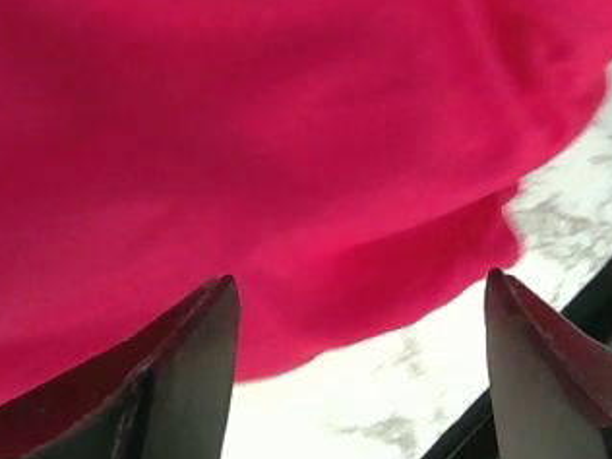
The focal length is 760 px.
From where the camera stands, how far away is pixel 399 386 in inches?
11.72

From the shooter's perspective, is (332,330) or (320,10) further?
(332,330)

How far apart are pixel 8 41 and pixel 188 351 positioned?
0.383ft

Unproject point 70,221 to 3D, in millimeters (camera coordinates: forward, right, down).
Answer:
(201, -60, -2)

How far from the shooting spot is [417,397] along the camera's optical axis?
303mm

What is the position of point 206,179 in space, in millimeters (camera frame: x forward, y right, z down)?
(208, -27, -14)

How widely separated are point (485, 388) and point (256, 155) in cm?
16.4

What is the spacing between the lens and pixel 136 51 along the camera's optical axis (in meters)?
0.199

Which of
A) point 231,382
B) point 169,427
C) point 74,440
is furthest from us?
point 231,382

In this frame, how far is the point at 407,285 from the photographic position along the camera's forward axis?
0.807 feet

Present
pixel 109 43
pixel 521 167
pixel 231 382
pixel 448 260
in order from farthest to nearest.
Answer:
pixel 448 260, pixel 521 167, pixel 109 43, pixel 231 382

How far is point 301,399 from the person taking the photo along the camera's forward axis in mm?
281

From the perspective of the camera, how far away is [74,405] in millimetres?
88

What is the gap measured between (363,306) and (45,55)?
119mm

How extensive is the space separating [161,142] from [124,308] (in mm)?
50

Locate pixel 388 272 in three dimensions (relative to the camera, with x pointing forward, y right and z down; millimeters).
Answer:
(243, 27, 14)

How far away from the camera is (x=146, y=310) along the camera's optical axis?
0.733ft

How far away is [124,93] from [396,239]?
0.094 metres

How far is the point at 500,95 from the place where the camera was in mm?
210

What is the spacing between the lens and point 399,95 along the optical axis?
21.4 centimetres

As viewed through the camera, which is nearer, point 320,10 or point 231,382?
point 231,382

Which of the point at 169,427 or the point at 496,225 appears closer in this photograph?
the point at 169,427

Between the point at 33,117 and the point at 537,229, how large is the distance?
0.627 feet
